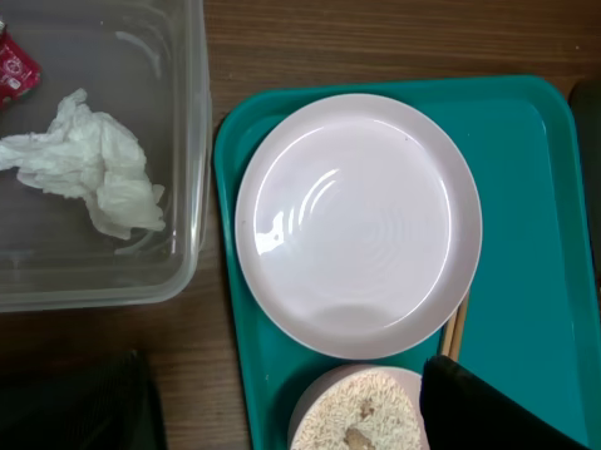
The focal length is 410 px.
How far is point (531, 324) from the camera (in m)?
0.342
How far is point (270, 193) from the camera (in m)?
0.284
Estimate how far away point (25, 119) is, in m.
0.256
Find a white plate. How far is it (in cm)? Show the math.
Position in the image: (360, 212)
Edges: (358, 94), (358, 359)
Apparent span = 359 - 94 = 265 px
Physical span ≈ 18.6 cm
Depth = focal length * physical span / apparent span = 410 * 18.6 / 265 = 28.8 cm
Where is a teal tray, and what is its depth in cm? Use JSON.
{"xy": [532, 350], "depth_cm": 34.2}
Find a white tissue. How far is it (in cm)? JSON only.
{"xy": [80, 161], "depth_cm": 22.6}
